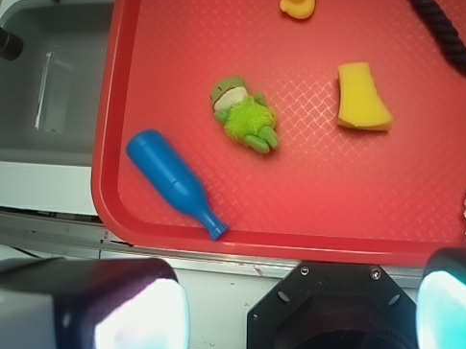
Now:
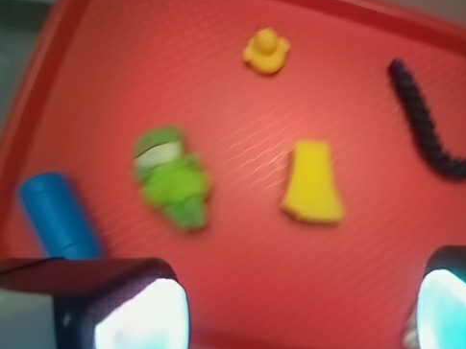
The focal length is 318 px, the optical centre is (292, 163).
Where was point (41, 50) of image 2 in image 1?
[115, 38]
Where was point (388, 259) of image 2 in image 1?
[438, 155]
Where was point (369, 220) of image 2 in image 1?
[415, 125]
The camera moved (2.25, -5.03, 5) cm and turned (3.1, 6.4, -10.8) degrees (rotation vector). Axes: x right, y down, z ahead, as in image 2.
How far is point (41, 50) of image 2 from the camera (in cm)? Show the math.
Match in image 1: (115, 38)
Lens distortion: too large to triangulate
Depth ≈ 25.0 cm
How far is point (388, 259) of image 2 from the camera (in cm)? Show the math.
Match in image 1: (438, 155)
Lens distortion: small
Without the rotation = (438, 155) rotated by (-3.1, -6.4, 10.8) degrees = (395, 195)
Shift in y = 195 - 259 = -64 px
Pixels from centre = 195 - 163 = 32 px
Depth = (focal length · move down - pixels from centre · move ahead) / shift = (318 · (-5.03) - 32 · 5) / (-64) = (-1599.54 - 160) / (-64) = -1759.54 / (-64) = 27.5 cm
